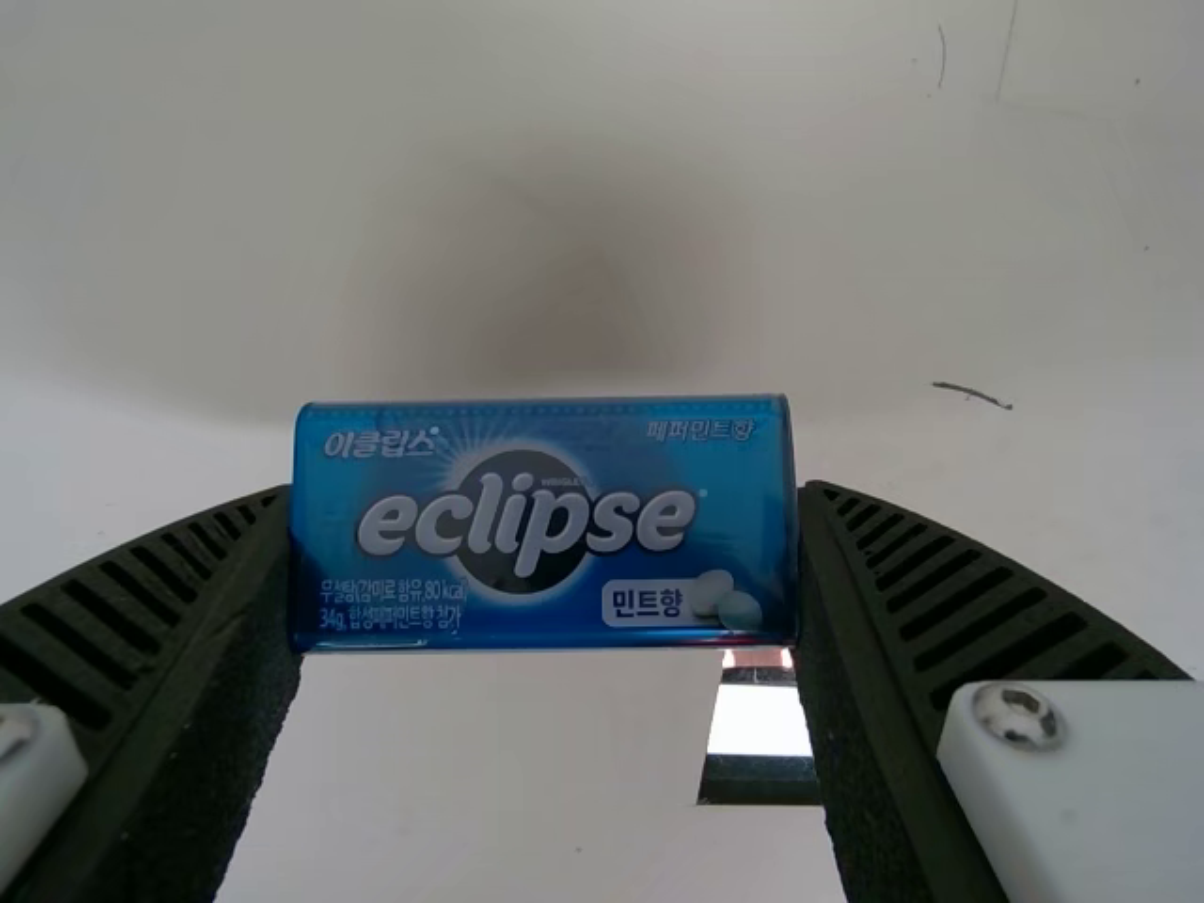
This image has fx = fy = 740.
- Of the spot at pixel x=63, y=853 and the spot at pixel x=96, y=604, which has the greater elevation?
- The spot at pixel x=63, y=853 is higher.
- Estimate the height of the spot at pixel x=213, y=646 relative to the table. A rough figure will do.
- It's 81 millimeters up.
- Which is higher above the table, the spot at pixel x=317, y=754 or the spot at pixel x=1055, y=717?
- It's the spot at pixel x=1055, y=717.
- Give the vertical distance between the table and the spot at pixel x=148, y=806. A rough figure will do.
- It's 100 millimeters up.
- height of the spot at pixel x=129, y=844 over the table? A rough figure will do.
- Its height is 102 millimeters.
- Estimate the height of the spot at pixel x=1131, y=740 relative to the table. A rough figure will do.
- It's 112 millimeters up.
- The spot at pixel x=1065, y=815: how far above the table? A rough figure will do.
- Its height is 117 millimeters.
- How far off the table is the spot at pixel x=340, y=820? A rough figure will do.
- Its height is 0 millimeters.
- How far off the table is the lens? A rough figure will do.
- It's 162 millimeters up.
